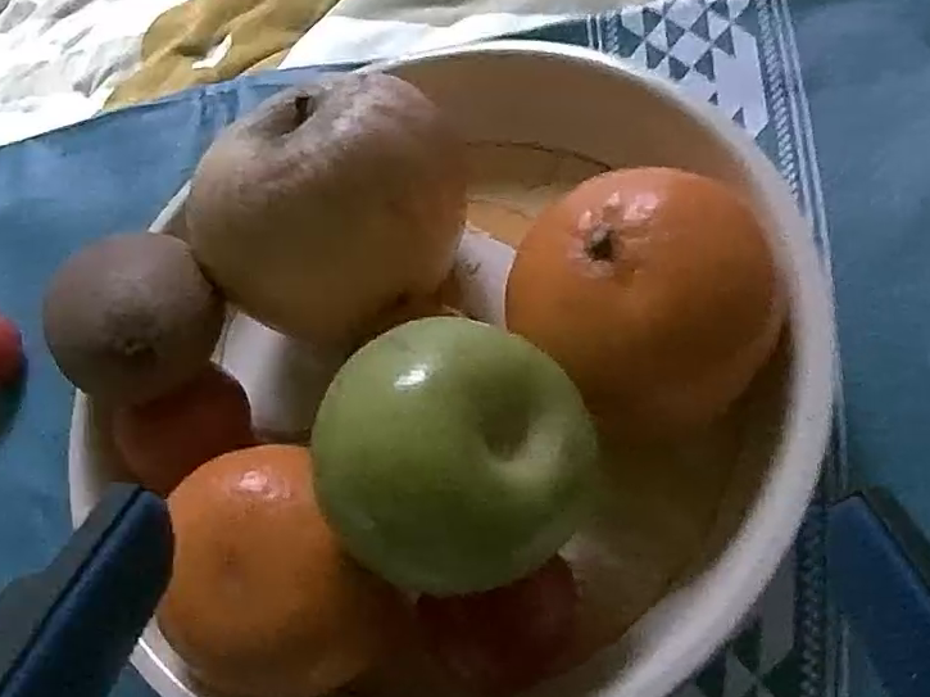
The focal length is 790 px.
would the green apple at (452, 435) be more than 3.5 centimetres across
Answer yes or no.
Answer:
Yes.
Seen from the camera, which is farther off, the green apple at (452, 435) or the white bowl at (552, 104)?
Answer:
The white bowl.
